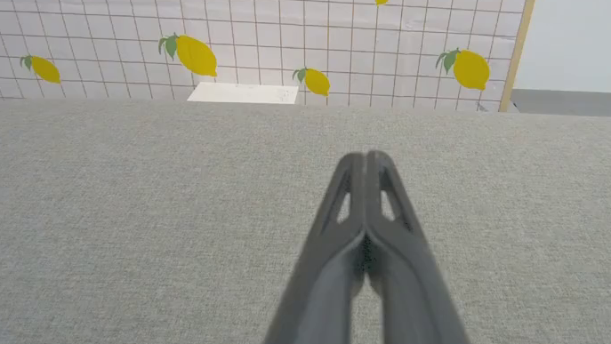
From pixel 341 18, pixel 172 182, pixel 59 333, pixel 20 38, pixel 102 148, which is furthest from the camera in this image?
pixel 20 38

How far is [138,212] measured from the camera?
316mm

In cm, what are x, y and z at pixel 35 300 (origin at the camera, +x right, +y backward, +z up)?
(-14.9, -25.9, -7.1)

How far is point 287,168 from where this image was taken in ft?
1.16

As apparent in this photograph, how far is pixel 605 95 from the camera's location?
1.10 meters

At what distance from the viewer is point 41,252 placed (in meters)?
0.29

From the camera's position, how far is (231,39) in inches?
36.63

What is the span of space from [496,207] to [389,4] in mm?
657

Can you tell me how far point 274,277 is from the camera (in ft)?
0.87

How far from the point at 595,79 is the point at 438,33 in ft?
1.75

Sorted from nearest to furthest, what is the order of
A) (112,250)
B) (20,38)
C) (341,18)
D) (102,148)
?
1. (112,250)
2. (102,148)
3. (341,18)
4. (20,38)

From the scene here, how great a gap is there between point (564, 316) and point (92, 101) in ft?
1.53

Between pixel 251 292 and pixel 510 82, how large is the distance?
0.87 metres

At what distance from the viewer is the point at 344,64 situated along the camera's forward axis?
938mm

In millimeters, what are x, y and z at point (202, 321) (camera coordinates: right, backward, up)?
(-54, -243, -79)

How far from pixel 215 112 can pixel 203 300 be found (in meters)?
0.23

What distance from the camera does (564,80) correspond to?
3.563 feet

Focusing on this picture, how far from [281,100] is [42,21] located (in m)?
0.53

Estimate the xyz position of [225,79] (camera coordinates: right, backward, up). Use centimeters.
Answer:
(-17.9, -98.9, 20.9)

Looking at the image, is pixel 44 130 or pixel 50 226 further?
pixel 44 130

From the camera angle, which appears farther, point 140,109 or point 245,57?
point 245,57

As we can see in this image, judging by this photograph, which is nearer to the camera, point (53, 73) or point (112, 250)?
point (112, 250)

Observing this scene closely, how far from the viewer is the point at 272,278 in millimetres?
264
